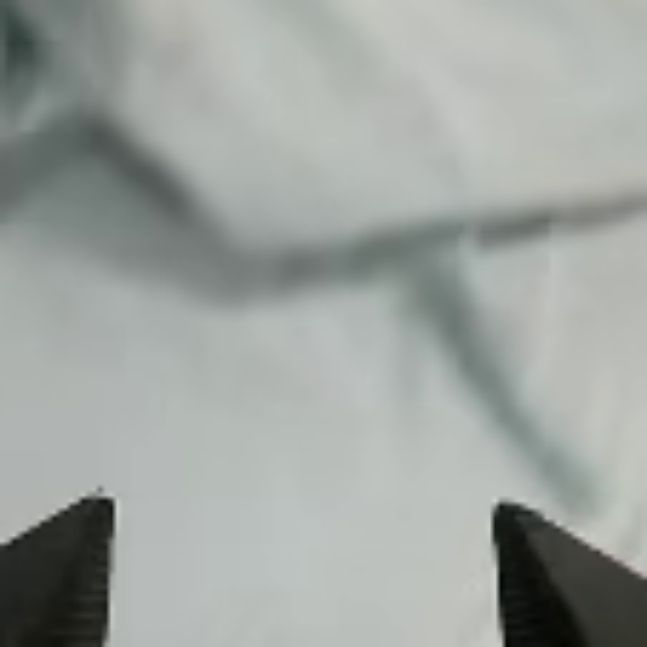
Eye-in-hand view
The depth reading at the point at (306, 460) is 16 in.
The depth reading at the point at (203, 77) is 14 in.
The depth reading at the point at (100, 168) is 13 in.
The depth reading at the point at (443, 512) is 18 in.
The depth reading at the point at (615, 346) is 21 in.
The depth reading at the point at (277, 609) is 16 in.
